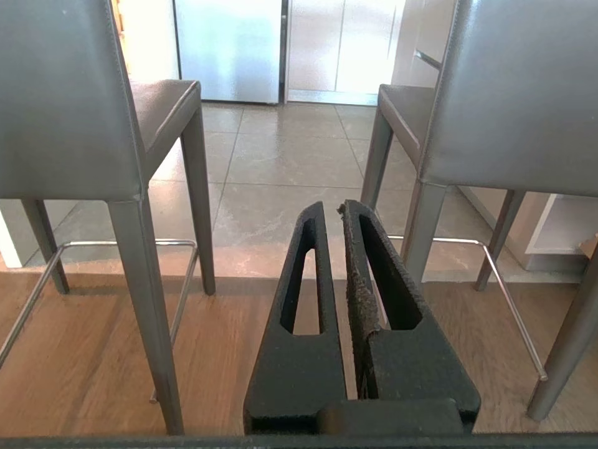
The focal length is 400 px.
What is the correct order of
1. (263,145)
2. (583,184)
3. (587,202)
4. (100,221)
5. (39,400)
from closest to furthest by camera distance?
1. (583,184)
2. (39,400)
3. (587,202)
4. (100,221)
5. (263,145)

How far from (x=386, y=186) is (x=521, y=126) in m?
1.18

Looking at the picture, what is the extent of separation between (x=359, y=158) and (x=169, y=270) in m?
1.10

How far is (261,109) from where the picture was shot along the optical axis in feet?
8.04

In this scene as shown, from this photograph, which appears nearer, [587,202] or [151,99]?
[151,99]

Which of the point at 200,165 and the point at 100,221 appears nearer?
the point at 200,165

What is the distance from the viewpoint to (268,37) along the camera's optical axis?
7.533 feet

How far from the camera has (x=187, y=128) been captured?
798 millimetres

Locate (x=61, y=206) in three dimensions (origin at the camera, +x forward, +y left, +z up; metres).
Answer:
(1.346, 0.784, 0.059)

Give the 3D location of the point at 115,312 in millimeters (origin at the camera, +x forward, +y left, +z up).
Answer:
(1008, 455, -217)

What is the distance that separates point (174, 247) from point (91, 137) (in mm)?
853

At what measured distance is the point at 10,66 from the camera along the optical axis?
37.9 centimetres

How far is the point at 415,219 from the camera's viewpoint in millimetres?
582

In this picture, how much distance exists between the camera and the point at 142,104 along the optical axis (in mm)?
640

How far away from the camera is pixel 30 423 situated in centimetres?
77.1

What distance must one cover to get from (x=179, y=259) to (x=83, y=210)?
1.518 ft

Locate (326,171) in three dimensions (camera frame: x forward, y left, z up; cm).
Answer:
(177.1, -11.9, 23.3)

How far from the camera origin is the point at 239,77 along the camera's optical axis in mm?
2423

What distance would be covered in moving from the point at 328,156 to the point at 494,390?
1.27 m

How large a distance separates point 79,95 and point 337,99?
7.734 feet

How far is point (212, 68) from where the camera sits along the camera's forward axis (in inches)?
94.21

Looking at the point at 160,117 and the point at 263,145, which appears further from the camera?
the point at 263,145

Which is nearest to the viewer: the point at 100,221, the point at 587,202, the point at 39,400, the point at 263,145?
the point at 39,400
